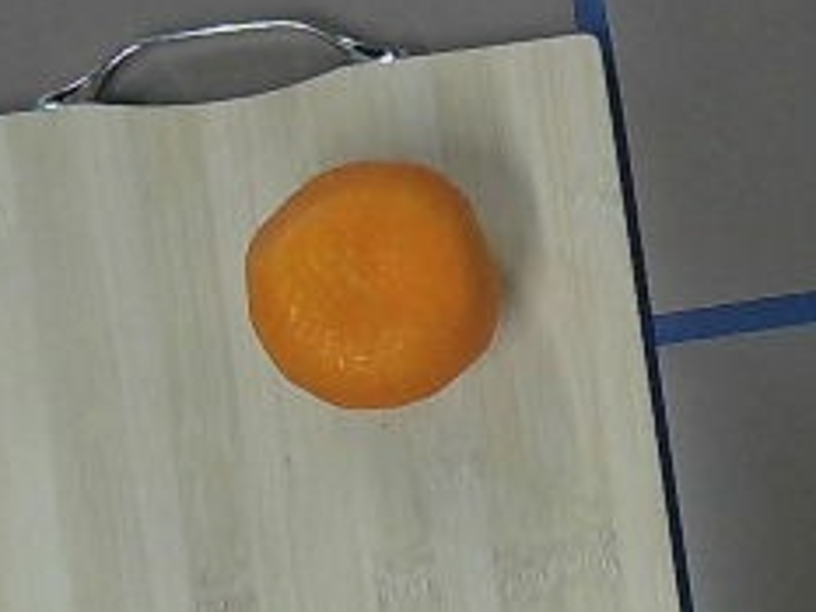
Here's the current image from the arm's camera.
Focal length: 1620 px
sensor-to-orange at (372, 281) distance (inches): 18
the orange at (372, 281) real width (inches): 3
